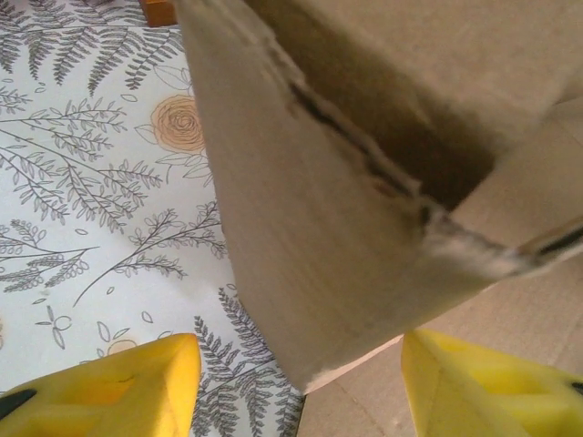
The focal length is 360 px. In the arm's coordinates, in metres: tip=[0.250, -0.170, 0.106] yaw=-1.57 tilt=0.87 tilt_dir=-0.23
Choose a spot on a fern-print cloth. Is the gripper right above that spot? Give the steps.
Fern-print cloth: pixel (114, 261)
Going straight down, the gripper lands at: (253, 356)
Error right in the image ≈ -0.072 m
Error up in the image ≈ 0.045 m
Image right, in the arm's axes = (cos(yaw), sin(yaw)) = (cos(-1.57), sin(-1.57)) = (0.001, -1.000)
Image up, in the arm's axes = (-sin(yaw), cos(yaw)) = (1.000, 0.001)
Move = error right × image right + error up × image up = -0.072 × (0.001, -1.000) + 0.045 × (1.000, 0.001) = (0.045, 0.072) m
New position = tip + move = (0.250, -0.170) + (0.045, 0.072) = (0.295, -0.098) m
Length of the move = √(0.045² + 0.072²) = 0.085 m
Lined up (within 0.02 m)? 0.085 ≥ 0.02, so no
